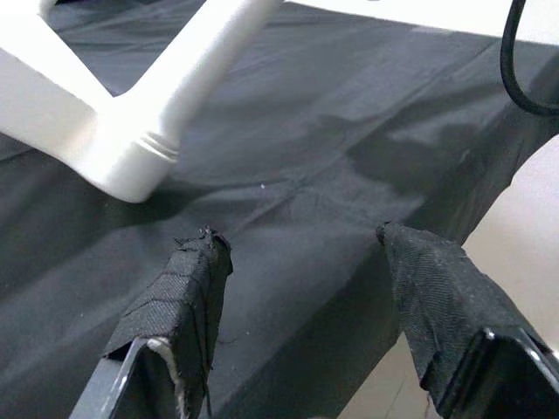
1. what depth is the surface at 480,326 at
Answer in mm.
60
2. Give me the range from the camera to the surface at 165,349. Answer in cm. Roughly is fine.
6
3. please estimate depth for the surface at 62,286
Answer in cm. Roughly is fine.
20
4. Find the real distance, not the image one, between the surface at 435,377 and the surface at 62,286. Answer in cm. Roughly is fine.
20
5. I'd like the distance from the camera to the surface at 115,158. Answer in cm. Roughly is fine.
22
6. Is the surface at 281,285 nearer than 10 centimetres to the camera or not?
No.
